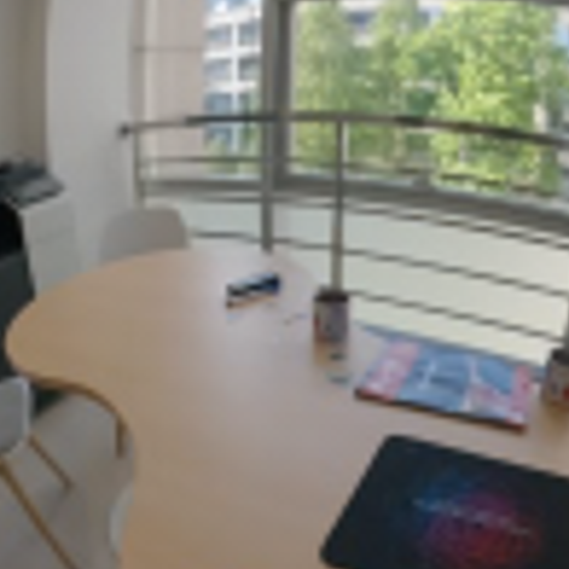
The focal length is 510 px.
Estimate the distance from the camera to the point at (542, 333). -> roughly 2.00m
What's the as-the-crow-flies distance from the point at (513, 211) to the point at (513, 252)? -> roughly 0.18m
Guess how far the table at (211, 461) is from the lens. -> roughly 0.65m
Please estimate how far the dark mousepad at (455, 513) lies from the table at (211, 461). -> roughly 0.33m
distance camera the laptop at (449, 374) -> roughly 0.83m
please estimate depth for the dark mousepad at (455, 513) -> roughly 0.53m
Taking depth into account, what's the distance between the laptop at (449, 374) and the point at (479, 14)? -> roughly 1.72m
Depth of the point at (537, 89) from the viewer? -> roughly 1.78m
